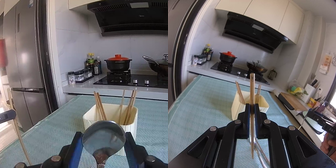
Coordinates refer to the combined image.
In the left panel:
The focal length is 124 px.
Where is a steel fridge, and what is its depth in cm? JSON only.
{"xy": [23, 53], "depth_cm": 99.1}
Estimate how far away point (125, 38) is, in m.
1.192
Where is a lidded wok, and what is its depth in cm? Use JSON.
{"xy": [166, 65], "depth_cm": 79.8}
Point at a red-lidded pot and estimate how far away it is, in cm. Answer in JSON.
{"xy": [118, 62], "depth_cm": 99.4}
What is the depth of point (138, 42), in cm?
116.1
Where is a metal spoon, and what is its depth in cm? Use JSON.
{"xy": [102, 156], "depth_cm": 10.8}
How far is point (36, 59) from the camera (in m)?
0.945
